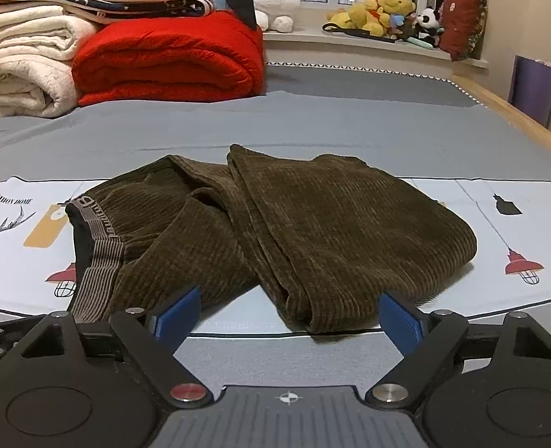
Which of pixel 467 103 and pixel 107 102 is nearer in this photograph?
pixel 107 102

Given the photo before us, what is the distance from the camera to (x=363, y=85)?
113.7cm

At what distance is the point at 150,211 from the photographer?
19.26 inches

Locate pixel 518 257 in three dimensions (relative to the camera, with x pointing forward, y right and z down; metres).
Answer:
(0.419, 0.364, 0.053)

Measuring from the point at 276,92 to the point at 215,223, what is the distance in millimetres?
721

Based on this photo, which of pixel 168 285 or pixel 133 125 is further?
pixel 133 125

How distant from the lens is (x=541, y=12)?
94.8 centimetres

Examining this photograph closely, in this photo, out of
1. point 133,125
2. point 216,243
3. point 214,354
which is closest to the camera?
point 214,354

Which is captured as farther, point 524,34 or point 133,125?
point 524,34

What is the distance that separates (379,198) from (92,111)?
85.9 centimetres

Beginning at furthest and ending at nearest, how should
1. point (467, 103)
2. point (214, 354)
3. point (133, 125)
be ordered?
point (467, 103) > point (133, 125) > point (214, 354)

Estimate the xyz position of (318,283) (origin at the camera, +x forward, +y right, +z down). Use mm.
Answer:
(329, 42, 58)

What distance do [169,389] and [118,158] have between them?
0.687 meters

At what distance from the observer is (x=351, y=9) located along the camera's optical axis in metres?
1.417

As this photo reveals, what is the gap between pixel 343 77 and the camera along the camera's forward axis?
47.48 inches

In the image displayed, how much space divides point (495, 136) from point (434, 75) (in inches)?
27.56

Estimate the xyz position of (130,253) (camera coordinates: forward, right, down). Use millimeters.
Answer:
(410, -185, 38)

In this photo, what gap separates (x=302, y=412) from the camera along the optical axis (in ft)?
0.164

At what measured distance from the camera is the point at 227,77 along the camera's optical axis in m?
0.878

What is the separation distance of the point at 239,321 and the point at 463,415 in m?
0.325

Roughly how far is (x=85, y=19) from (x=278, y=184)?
3.223ft

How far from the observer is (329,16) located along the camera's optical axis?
63.70 inches

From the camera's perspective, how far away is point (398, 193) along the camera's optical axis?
0.467 m
